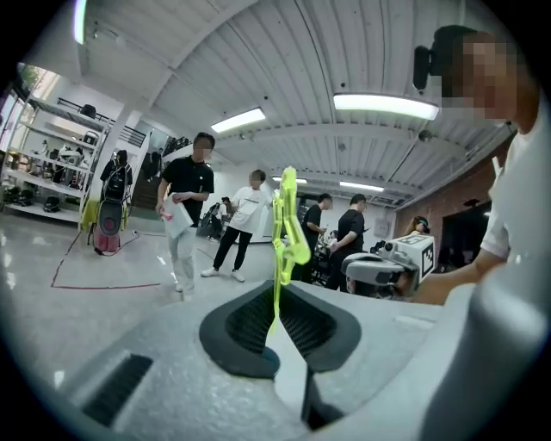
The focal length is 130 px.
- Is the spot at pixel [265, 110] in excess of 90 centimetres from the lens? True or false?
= True
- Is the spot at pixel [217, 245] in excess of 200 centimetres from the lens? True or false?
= True
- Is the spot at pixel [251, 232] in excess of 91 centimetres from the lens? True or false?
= True
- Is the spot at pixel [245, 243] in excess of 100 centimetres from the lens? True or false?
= True
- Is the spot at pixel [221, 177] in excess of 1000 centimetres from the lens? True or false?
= False
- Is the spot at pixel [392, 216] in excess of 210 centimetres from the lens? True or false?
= True
